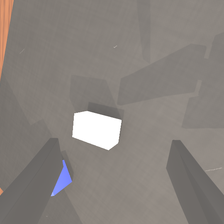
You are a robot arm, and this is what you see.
what is the distance from camera to point (59,48) minus the distance to point (169,33)
(Unit: mm)
approximately 58 mm

I'm checking: the block at pixel (96,129) further than 60 mm from the camera?
yes

What distance is point (113,149) from the camera at, in mm?
approximately 160 mm

Estimate how far from the lens point (206,70) is. (Unit: mm)
approximately 111 mm

Find which of point (221,169) and point (119,7) lies farther from the camera.
point (119,7)

